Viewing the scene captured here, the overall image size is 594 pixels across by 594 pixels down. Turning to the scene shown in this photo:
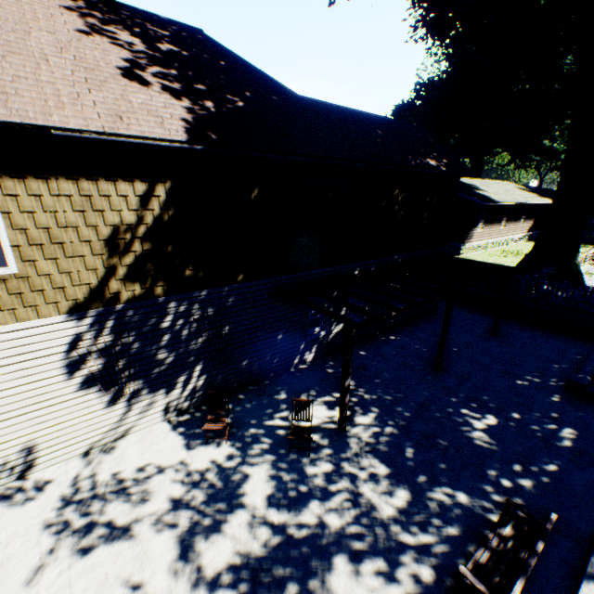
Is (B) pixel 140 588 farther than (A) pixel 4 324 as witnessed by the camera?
No

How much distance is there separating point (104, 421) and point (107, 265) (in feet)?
12.6

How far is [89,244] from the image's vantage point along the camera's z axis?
19.9 feet

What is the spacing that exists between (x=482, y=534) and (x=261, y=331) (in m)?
6.81

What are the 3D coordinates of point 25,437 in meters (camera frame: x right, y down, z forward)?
(-5.76, 2.98, 6.30)

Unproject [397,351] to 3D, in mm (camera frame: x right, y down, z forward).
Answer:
(4050, 2184, 11945)

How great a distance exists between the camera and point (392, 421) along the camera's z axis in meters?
8.22

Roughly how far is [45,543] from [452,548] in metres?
7.25

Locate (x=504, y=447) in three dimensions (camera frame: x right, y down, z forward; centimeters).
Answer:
(518, 377, 742)

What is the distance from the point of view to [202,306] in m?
7.93

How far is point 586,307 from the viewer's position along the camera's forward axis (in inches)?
515

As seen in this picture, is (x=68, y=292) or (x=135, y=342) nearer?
(x=68, y=292)

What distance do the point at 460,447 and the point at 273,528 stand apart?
4.92 metres

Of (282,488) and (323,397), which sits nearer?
(282,488)

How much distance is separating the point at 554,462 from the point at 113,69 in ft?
45.4

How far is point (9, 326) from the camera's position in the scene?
5668 millimetres

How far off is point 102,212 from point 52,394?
407 cm

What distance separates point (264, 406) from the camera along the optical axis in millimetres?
8766

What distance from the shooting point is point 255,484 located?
6391 millimetres

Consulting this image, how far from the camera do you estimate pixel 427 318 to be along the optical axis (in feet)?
49.7

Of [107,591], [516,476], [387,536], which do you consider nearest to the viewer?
[107,591]

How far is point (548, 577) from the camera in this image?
4.89 m

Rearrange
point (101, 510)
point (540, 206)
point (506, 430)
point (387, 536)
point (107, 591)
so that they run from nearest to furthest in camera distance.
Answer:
1. point (107, 591)
2. point (387, 536)
3. point (101, 510)
4. point (506, 430)
5. point (540, 206)
